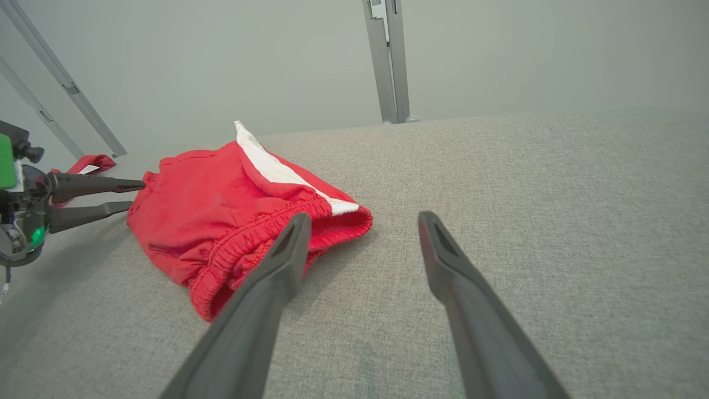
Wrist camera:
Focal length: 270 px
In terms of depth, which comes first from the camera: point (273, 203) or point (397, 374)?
Point (397, 374)
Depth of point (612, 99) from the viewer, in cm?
52.8 cm
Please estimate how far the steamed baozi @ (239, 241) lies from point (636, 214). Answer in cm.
Not in frame
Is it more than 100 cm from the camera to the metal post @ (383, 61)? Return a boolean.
False
